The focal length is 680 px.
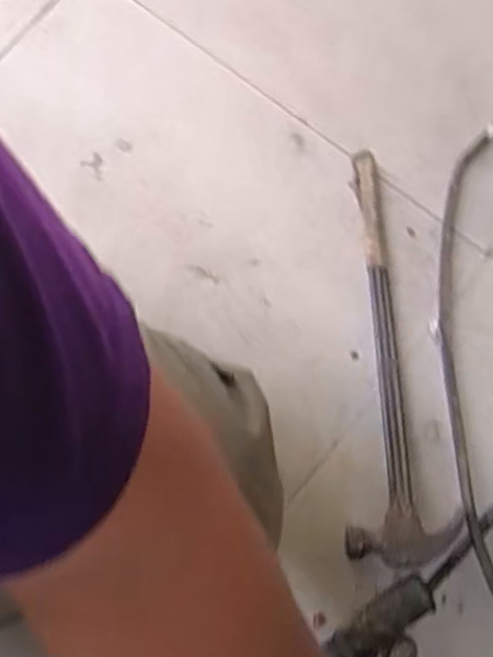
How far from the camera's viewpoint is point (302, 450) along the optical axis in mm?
703

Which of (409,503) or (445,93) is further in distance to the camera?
(445,93)

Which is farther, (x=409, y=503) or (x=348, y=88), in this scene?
(x=348, y=88)

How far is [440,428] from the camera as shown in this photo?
27.14 inches

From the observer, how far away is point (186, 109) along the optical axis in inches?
32.86

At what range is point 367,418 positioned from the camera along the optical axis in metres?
0.697

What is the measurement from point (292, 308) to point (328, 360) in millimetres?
71

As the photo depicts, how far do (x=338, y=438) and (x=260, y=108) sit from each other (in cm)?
39.7

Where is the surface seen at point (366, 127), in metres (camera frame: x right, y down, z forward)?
(0.138, -0.223, 0.813)

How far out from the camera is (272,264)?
765 millimetres

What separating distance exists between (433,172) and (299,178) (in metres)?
0.150

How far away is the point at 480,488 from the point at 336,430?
0.512 feet

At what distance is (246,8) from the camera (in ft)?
2.862

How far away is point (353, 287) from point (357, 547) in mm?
275

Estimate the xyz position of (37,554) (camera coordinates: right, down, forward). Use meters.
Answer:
(-0.061, 0.067, 0.193)

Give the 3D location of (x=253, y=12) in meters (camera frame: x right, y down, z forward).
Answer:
(0.009, -0.367, 0.868)

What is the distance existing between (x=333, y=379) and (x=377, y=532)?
0.547 ft

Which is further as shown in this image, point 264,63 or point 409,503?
point 264,63

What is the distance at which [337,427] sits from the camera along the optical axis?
0.703 m

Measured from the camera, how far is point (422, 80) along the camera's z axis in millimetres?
825

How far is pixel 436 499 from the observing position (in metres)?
0.663
